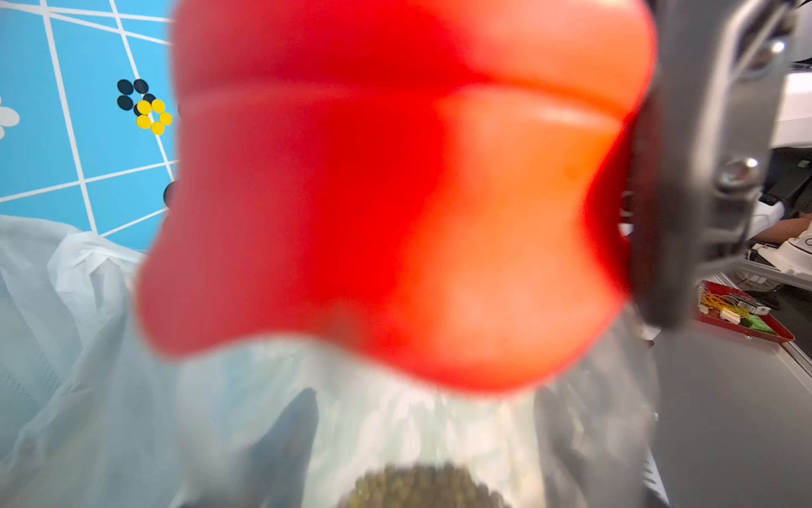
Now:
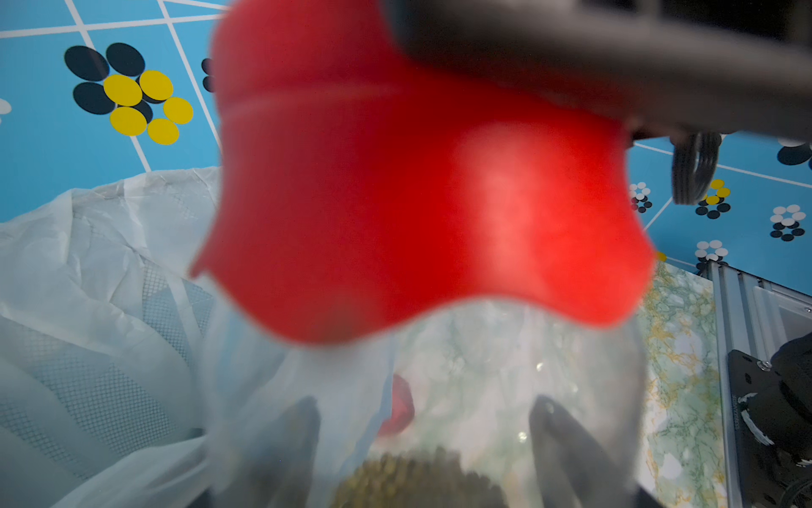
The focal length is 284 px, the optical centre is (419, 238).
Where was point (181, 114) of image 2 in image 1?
out of view
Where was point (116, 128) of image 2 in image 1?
out of view
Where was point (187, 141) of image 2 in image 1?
out of view
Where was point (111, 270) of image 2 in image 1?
out of view
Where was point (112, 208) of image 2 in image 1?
out of view
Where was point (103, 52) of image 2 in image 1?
out of view
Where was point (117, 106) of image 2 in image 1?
out of view
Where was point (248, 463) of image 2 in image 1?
on the gripper
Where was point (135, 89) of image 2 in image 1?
out of view
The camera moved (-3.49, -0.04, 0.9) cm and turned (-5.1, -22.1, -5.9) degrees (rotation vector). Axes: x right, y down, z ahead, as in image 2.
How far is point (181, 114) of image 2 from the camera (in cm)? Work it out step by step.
Same point in image 1: out of view, so can't triangulate
Depth ≈ 39.9 cm
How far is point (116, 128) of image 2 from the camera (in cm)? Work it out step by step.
Same point in image 1: out of view, so can't triangulate
Depth ≈ 36.0 cm
